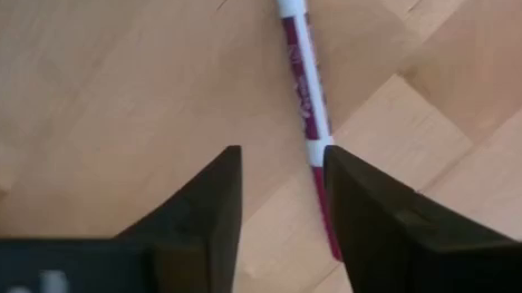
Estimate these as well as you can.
side offset from the jaws to the magenta marker at (299, 82):
11 mm right
TCP approach distance the magenta marker at (299, 82):
43 mm
fingers-to-magenta marker at (299, 82) vertical offset, gripper frame:
13 mm up
